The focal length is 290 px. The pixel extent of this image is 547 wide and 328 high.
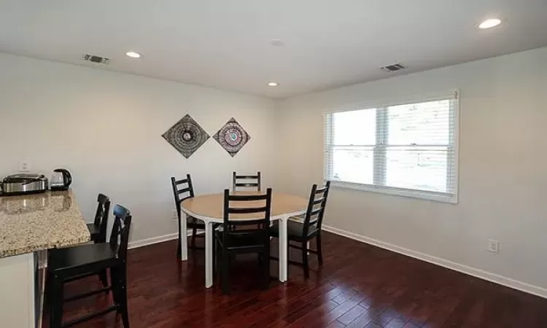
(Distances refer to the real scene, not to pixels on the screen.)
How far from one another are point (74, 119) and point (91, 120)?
0.18 metres

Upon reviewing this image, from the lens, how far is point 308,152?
16.5ft

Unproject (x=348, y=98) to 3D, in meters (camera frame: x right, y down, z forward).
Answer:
(1.12, -0.97, 4.38)

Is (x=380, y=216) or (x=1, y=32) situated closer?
(x=1, y=32)

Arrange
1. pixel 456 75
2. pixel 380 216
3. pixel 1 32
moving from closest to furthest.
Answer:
pixel 1 32 < pixel 456 75 < pixel 380 216

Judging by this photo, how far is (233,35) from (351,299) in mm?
2532

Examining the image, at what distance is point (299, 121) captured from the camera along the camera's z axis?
204 inches

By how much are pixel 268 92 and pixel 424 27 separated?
2.97m

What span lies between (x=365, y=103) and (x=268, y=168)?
2.14 meters

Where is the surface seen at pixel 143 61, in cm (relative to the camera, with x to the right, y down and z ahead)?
(-144, -113, 325)

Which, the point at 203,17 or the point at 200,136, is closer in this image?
the point at 203,17

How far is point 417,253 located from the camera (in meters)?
3.65

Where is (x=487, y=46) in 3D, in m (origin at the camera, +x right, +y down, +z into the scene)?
(1.94, -1.07, 2.67)

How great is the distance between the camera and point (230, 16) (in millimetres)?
2111

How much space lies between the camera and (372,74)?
3.71 meters

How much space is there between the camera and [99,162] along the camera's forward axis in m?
3.64

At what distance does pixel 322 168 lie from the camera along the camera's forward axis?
4.80 meters

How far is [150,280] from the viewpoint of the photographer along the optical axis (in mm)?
2990

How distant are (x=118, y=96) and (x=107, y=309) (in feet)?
8.70

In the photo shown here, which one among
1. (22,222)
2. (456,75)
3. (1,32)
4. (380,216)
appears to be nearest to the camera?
(22,222)

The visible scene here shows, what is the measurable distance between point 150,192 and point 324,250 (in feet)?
8.16

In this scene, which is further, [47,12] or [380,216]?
[380,216]

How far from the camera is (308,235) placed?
312cm
